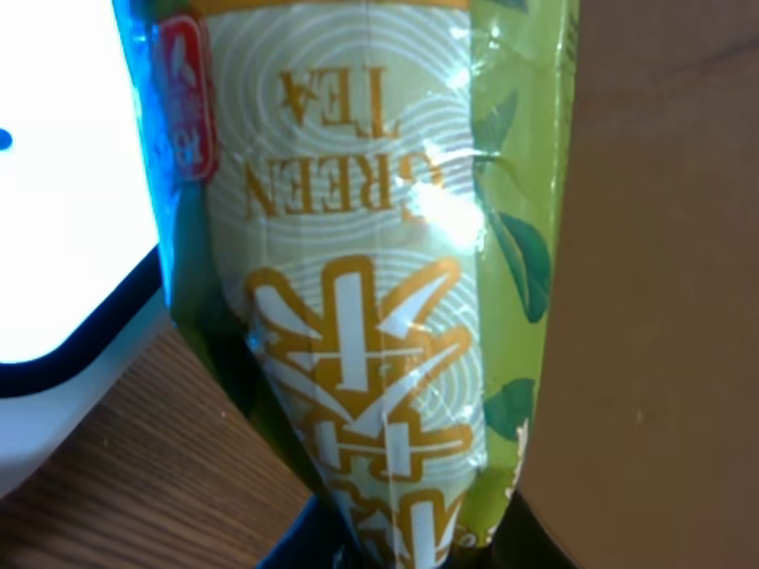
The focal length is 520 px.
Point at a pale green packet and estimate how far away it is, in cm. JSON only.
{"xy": [354, 124], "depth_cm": 5.7}
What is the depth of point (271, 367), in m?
0.064
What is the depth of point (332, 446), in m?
0.063
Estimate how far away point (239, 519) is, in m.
0.195
